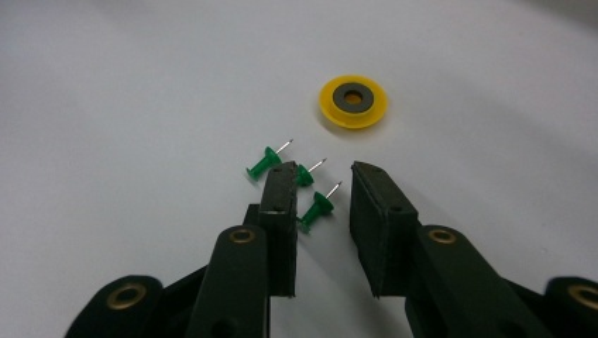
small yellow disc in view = yes
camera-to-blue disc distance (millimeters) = blue disc not found
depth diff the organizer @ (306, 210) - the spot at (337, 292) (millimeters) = not visible
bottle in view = no
